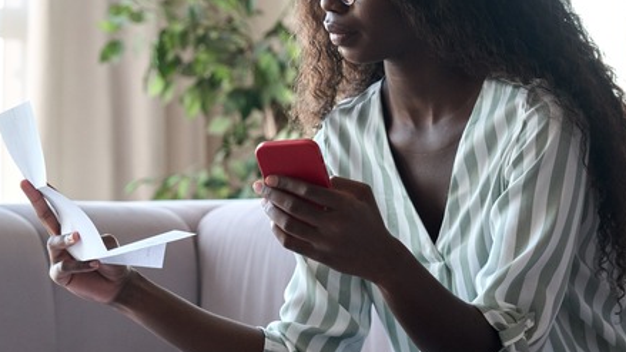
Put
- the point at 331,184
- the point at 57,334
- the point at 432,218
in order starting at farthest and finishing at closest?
1. the point at 57,334
2. the point at 432,218
3. the point at 331,184

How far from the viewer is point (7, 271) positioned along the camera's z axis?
2.34 meters

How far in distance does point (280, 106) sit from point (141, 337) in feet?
4.14

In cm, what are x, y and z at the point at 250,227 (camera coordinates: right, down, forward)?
(-11, 9, 268)

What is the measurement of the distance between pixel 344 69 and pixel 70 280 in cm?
50

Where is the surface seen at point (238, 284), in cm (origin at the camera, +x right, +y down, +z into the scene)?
(-13, 20, 267)

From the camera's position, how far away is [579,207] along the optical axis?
1491mm

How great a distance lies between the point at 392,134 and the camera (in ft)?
5.67

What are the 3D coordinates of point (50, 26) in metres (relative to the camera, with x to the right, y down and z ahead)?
(-0.73, -0.42, 4.09)

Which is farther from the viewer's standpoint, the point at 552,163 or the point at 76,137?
the point at 76,137

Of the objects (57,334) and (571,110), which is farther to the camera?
(57,334)

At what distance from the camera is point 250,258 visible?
2.65 m

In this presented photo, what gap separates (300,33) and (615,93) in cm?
45

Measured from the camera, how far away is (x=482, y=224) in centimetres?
155

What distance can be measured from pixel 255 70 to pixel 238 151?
77 cm

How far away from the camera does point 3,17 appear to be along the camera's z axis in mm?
4108

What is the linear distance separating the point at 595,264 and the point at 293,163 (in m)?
0.42

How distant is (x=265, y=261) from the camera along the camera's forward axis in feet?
8.61

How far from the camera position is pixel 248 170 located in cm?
376

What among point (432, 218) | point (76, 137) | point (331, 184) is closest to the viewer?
point (331, 184)

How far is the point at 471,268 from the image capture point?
5.10 ft

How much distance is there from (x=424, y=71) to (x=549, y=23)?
0.15m

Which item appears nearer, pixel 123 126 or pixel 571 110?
pixel 571 110
